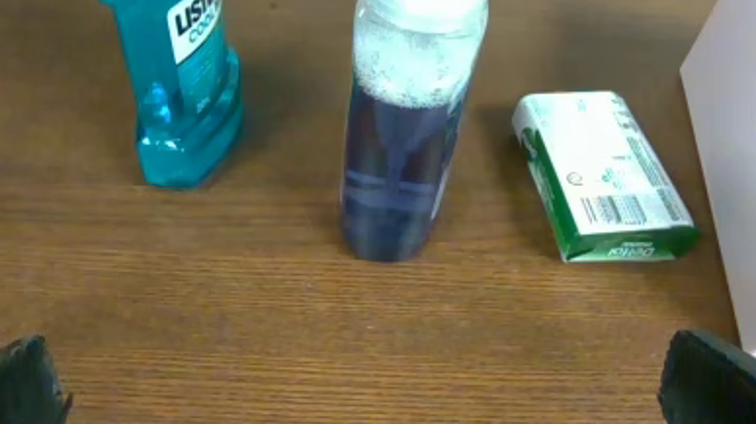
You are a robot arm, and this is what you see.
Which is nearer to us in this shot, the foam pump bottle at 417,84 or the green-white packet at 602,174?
the foam pump bottle

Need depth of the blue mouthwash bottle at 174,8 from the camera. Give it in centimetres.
roughly 23.1 centimetres

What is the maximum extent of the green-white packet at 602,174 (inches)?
roughly 3.4 inches

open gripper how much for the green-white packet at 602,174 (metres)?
roughly 0.055 metres

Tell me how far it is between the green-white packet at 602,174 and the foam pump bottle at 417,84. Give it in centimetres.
roughly 11.9 centimetres

